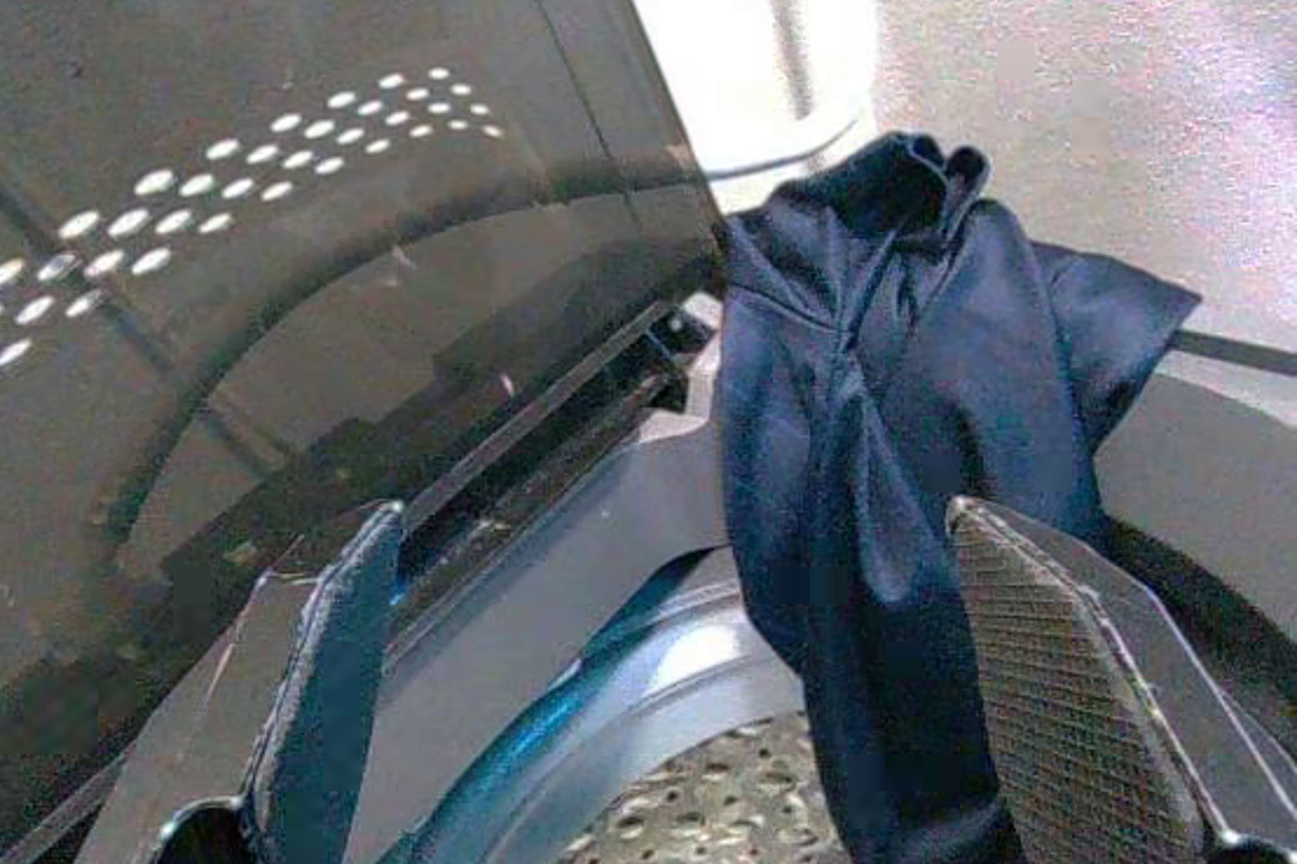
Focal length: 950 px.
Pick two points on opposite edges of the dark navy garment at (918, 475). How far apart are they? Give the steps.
Actual size ≈ 29.8 cm
Opposite edges: (845, 845), (982, 158)
Apparent size = √((982 - 845)² + (845 - 158)²) = 701 px
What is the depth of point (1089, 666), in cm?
7.8
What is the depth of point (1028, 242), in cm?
33.5
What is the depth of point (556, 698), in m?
0.45
